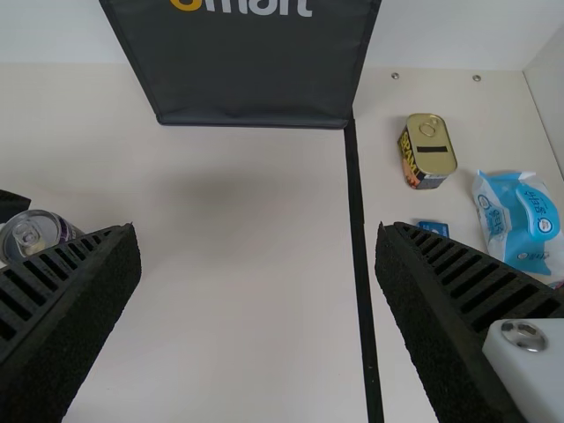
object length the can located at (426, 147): 11.1 centimetres
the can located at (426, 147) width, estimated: 6.6 centimetres
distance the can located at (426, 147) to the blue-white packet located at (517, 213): 13.9 centimetres
